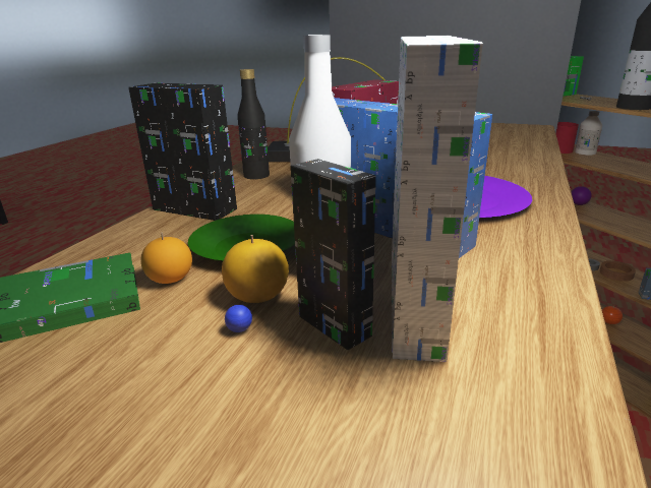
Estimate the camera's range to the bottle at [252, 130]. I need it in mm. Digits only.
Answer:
992
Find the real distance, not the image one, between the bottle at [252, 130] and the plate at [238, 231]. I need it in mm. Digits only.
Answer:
325
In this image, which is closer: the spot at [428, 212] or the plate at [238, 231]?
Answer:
spot at [428, 212]
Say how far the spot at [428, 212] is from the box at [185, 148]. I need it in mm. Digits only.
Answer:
524
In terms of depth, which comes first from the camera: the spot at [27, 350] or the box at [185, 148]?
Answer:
spot at [27, 350]
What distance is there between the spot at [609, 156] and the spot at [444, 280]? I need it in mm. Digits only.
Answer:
1431
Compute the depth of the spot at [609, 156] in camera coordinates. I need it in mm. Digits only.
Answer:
1532
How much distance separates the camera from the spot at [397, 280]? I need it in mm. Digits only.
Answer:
429
